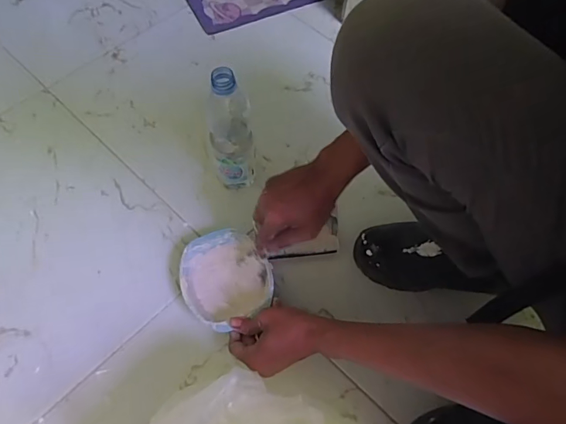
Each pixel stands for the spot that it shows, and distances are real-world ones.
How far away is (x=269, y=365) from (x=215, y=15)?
0.734 meters

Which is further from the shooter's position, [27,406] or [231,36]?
[231,36]

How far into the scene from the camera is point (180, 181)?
0.728m

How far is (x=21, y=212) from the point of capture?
68.7 cm

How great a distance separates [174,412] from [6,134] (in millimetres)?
582

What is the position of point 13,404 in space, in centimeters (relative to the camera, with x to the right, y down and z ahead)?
(-34.8, 25.0, 55.4)

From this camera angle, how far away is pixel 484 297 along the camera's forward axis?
625 mm

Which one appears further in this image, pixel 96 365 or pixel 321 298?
pixel 321 298

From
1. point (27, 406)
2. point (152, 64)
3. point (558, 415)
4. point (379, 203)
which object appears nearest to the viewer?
point (558, 415)

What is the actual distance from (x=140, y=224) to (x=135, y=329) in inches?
6.68

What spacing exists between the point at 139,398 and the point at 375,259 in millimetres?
375

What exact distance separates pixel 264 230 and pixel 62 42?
649mm

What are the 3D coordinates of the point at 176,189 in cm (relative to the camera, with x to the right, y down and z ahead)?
(-17.9, -3.8, 72.2)

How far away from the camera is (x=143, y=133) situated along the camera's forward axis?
30.39 inches

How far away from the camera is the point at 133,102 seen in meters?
0.807

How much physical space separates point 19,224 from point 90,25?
47.4 centimetres

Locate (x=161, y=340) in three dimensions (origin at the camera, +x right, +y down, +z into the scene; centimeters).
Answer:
(-17.2, 18.2, 60.5)

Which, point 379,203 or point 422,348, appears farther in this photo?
point 379,203

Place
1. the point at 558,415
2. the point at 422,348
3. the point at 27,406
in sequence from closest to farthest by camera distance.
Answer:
the point at 558,415 < the point at 422,348 < the point at 27,406

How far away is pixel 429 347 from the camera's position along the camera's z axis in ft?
1.323

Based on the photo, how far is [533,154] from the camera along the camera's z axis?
0.317m

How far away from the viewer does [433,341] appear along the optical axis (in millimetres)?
408

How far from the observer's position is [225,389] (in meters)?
0.451
